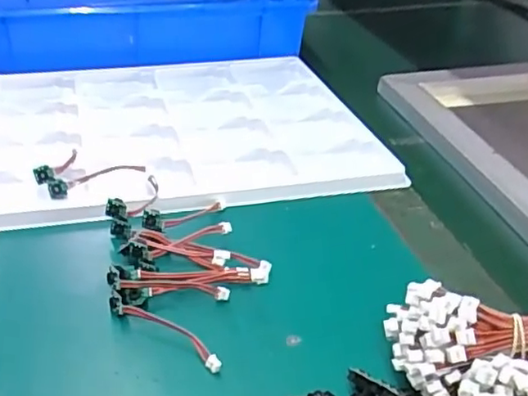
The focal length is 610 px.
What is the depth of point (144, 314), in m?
0.37
